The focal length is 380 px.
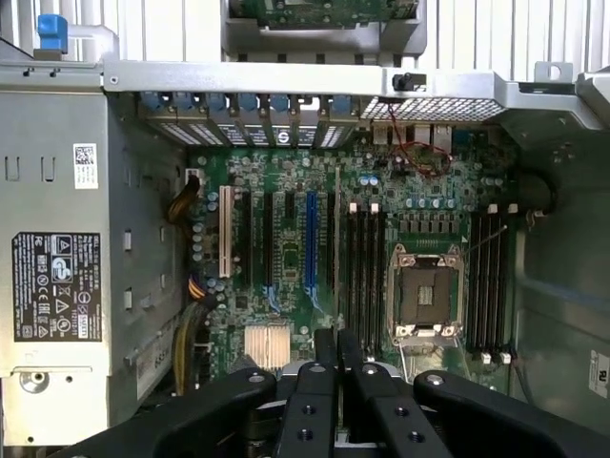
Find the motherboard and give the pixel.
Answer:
(362, 259)

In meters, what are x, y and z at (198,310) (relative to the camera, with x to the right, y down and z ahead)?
(-0.083, 0.060, 0.293)

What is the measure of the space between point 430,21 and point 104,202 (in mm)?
357

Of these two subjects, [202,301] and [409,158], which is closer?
[202,301]

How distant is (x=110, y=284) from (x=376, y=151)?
258 mm

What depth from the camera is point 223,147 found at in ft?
1.181

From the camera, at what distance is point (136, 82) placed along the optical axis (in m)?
0.207

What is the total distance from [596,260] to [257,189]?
286 mm

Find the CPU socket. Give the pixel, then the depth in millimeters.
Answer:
(423,297), 374 millimeters

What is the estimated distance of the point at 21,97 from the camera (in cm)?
20.9

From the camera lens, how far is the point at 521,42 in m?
0.386

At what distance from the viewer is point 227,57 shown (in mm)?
374

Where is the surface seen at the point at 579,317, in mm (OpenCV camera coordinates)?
(222, 68, 300)

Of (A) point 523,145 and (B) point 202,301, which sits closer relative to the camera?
(B) point 202,301

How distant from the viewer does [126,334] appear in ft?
0.795

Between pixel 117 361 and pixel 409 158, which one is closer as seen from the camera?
pixel 117 361

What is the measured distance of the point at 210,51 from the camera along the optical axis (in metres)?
0.373

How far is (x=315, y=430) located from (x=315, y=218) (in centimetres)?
28.8

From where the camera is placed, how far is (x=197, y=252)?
1.184 ft
